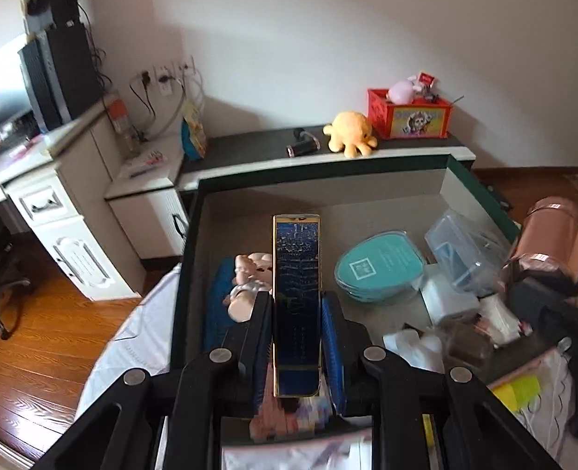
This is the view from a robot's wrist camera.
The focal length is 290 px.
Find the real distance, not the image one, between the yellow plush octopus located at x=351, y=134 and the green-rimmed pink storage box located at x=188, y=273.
0.902 meters.
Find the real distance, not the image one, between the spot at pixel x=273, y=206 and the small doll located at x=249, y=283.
0.132 meters.
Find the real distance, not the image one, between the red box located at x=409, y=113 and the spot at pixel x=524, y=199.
1.105 meters.
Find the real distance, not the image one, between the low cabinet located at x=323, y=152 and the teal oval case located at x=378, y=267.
0.862 meters.
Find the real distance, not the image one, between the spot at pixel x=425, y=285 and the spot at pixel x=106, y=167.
1.113 meters.
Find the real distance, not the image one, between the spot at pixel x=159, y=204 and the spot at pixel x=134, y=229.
0.189 meters.
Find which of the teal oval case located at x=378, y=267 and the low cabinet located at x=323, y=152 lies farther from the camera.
The low cabinet.
